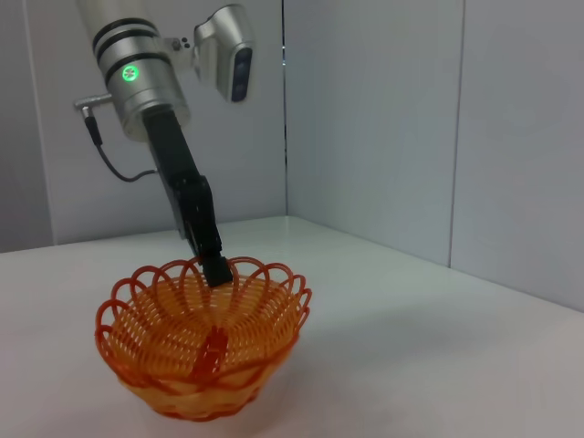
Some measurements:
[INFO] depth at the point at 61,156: 84.7cm
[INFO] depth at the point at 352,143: 86.5cm
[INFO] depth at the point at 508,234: 62.1cm
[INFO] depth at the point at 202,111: 95.5cm
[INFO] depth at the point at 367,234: 85.6cm
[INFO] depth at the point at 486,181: 63.9cm
